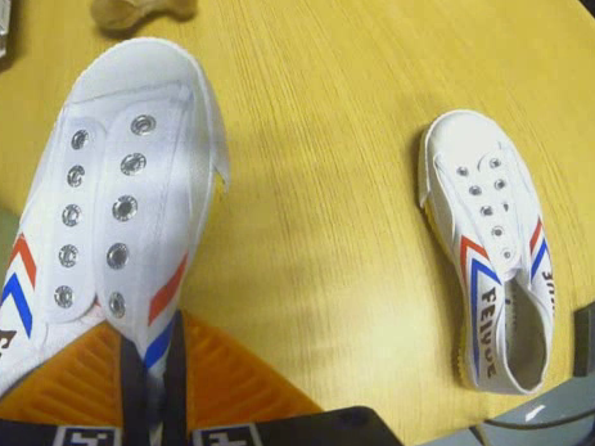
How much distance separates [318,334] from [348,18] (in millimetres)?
335

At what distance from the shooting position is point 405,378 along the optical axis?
0.283 meters

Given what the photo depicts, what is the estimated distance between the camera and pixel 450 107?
34.9 centimetres

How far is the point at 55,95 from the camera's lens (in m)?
0.364

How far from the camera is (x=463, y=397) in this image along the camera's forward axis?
0.275 m

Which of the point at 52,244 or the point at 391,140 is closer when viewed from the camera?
the point at 52,244

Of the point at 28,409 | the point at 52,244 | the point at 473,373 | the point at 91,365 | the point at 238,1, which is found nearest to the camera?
the point at 28,409

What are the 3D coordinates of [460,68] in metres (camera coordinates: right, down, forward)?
(0.167, -0.153, 0.361)

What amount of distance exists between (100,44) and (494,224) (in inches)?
17.01

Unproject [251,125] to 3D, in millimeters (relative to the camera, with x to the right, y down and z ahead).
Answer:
(-37, -94, 347)

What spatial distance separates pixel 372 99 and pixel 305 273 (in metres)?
0.176

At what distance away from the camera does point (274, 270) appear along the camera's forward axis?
1.015 ft

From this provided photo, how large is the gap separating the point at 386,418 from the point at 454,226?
158mm

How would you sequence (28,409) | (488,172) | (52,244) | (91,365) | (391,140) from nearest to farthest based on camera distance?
(28,409) → (91,365) → (52,244) → (488,172) → (391,140)

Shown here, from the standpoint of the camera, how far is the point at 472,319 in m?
0.263

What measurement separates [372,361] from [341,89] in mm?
254

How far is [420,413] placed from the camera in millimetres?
273

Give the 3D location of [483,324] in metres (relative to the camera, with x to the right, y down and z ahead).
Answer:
(0.127, 0.079, 0.252)

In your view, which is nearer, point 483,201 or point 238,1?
point 483,201

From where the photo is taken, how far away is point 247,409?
0.307 ft

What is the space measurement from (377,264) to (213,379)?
21.8 cm

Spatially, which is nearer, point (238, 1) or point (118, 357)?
point (118, 357)

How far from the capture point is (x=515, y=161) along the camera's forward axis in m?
0.293
